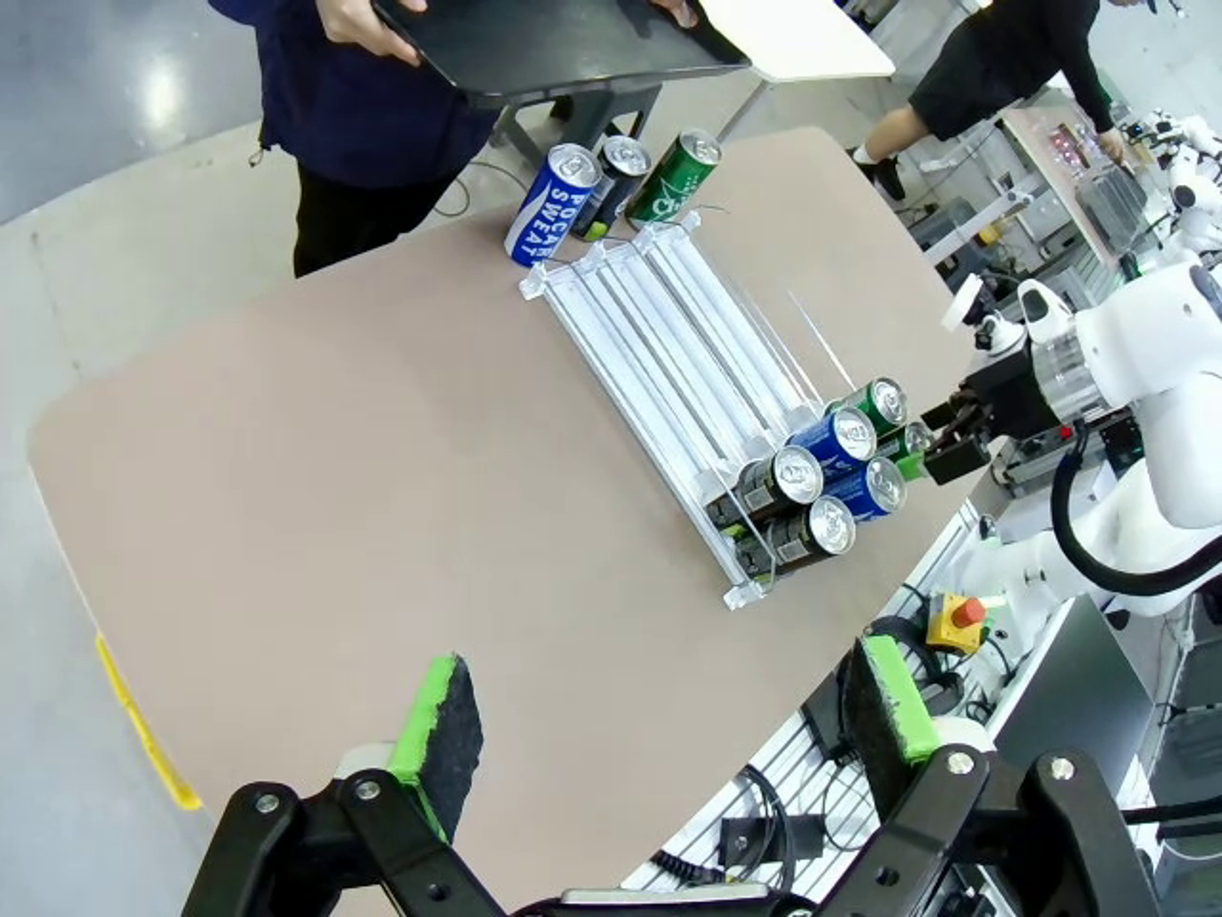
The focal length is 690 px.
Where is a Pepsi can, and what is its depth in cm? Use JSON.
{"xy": [569, 172], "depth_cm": 57.0}
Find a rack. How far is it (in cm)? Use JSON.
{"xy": [711, 390], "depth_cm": 71.4}
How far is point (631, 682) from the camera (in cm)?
58.0
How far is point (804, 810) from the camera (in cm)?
77.1
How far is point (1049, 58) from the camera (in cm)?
155.5
